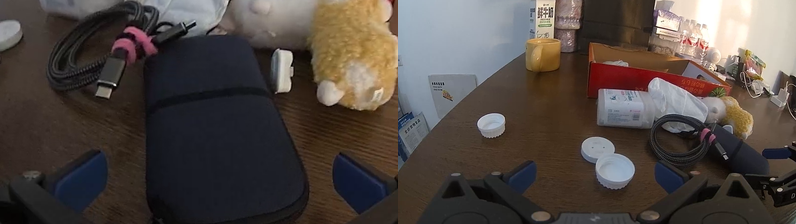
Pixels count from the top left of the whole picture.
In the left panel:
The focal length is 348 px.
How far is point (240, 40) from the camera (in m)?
0.23
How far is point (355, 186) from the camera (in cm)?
11.0
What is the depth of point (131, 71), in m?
0.24
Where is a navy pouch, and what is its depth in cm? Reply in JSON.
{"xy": [215, 128], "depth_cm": 16.1}
